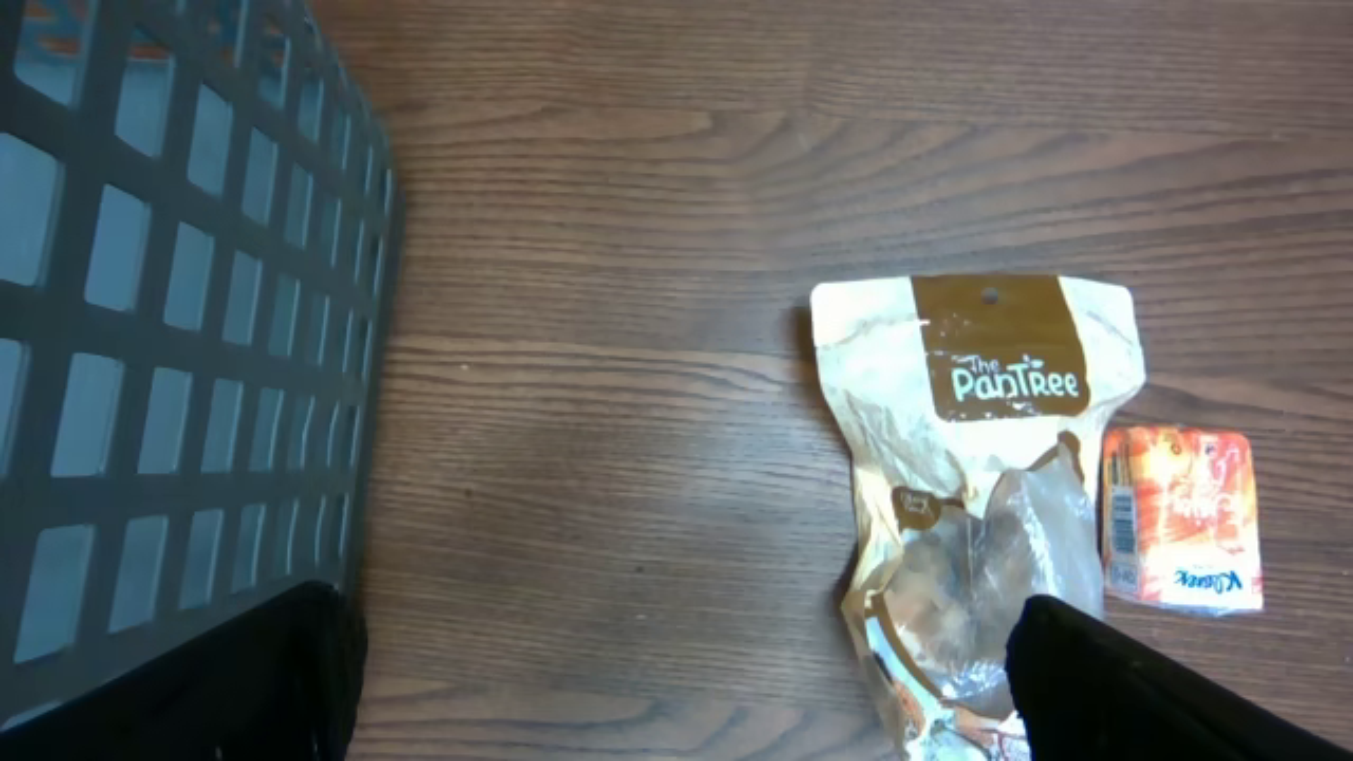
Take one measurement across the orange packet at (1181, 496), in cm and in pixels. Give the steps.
Physical size ≈ 7.5 cm
Endpoints: (1181, 430), (1181, 607)
Size in the image = 607 - 430 = 177 px
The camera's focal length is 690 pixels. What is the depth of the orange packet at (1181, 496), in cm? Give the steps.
Distance from the camera = focal length × physical size / size in the image = 690 × 7.5 / 177 = 29.2 cm
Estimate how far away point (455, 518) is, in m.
0.33
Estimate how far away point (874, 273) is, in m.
0.33
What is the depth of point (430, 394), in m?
0.33
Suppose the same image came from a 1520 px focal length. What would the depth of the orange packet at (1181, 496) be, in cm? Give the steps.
Distance from the camera = focal length × physical size / size in the image = 1520 × 7.5 / 177 = 64.4 cm
